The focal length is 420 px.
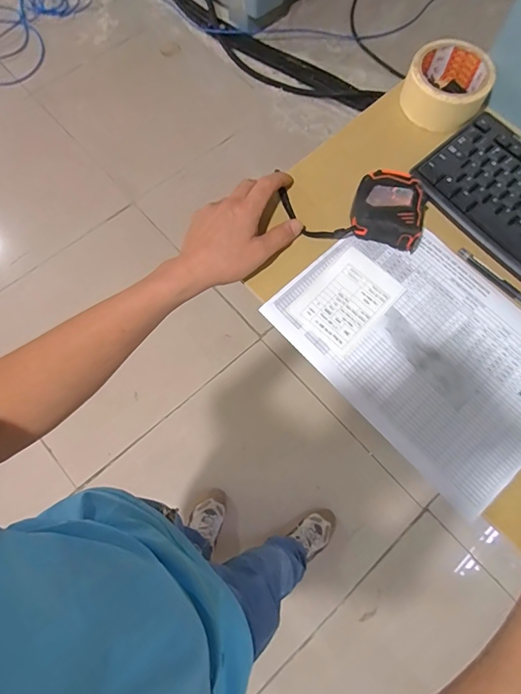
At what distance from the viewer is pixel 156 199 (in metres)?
1.722

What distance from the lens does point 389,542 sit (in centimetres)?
133.5

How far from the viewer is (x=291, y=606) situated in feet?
4.296

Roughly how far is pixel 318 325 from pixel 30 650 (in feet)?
1.142

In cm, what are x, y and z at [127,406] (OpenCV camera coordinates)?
(-45.9, 20.5, 146.9)

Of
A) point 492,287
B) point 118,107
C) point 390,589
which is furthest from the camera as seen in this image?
point 118,107

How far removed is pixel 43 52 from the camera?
77.44 inches

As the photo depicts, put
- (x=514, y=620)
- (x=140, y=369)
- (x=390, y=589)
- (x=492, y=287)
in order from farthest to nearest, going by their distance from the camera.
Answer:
1. (x=140, y=369)
2. (x=390, y=589)
3. (x=492, y=287)
4. (x=514, y=620)

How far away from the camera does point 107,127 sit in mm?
1889

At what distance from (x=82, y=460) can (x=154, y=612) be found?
1.156m

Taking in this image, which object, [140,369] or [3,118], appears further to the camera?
[3,118]

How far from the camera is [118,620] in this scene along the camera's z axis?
1.075ft

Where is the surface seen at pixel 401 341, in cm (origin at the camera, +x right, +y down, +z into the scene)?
(14.9, -0.6, 44.7)

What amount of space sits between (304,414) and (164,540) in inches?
37.19

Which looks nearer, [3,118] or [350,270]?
[350,270]

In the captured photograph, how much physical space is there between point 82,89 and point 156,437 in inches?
64.08

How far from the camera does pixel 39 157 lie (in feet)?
6.417

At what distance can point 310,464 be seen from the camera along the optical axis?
55.51 inches

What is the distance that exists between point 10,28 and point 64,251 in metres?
1.249

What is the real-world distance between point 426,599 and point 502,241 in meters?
1.171

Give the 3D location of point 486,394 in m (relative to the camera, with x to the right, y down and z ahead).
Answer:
(0.229, 0.048, 0.431)

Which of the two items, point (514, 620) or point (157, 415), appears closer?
point (514, 620)

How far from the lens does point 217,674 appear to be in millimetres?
489
